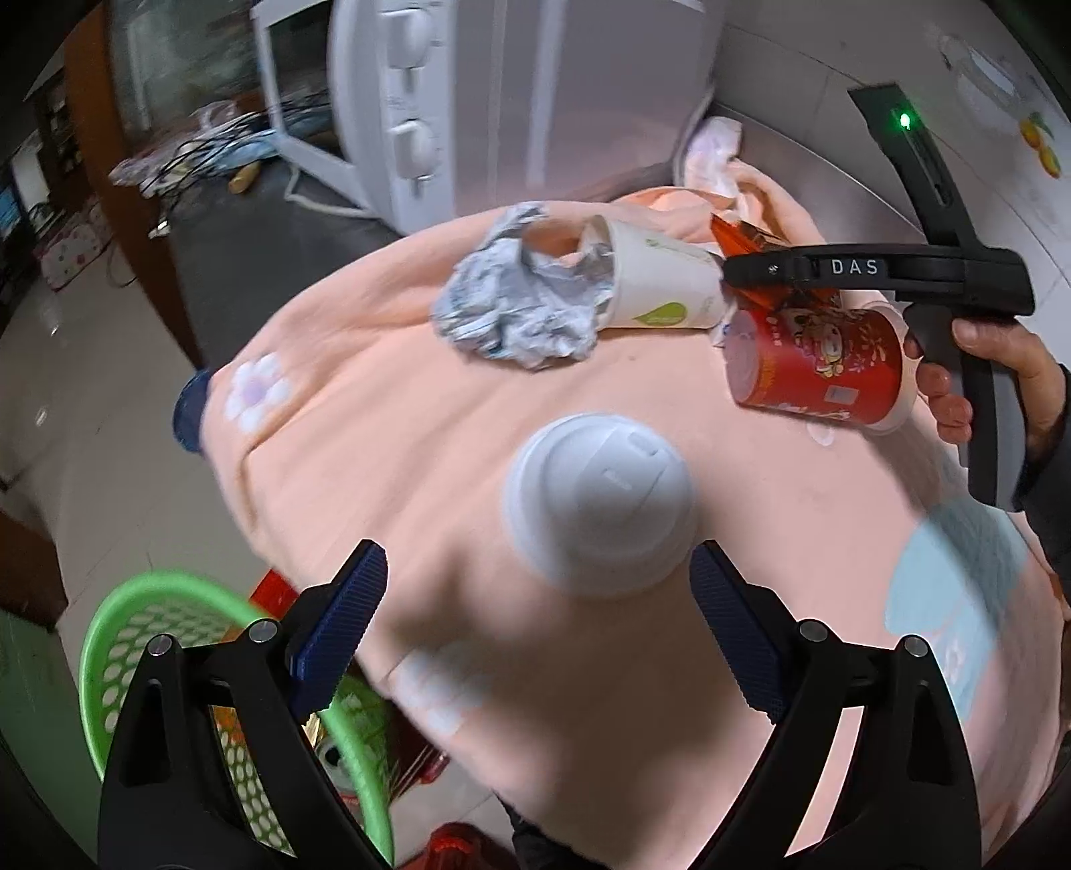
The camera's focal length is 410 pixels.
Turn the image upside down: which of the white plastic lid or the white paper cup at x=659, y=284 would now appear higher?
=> the white plastic lid
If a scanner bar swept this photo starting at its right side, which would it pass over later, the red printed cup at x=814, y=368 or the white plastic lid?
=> the white plastic lid
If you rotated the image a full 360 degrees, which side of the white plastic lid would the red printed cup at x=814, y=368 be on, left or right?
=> right
